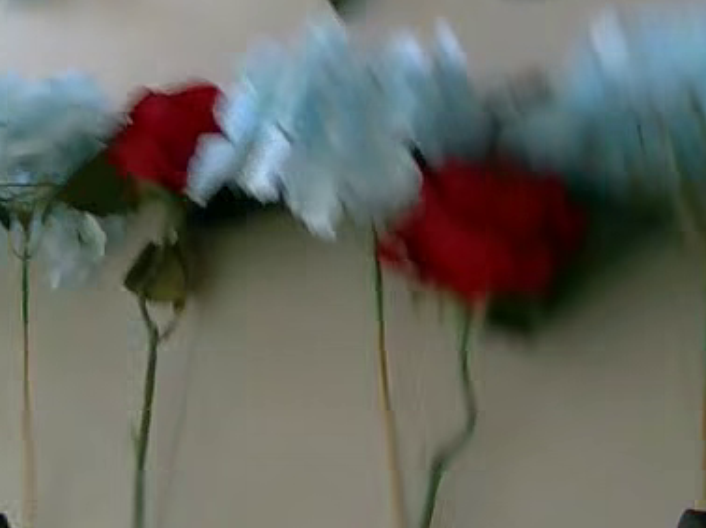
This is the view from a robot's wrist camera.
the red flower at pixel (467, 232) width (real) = 61 mm.
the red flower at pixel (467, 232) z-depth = 309 mm.
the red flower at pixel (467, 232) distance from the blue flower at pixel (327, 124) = 76 mm.
